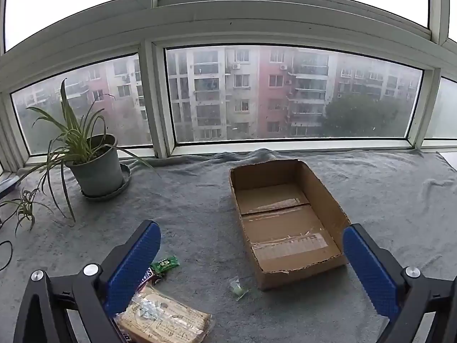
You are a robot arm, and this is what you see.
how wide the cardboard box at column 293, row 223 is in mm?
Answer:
188 mm
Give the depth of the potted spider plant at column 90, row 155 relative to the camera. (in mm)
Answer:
435 mm
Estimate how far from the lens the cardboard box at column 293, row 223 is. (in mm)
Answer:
420 mm
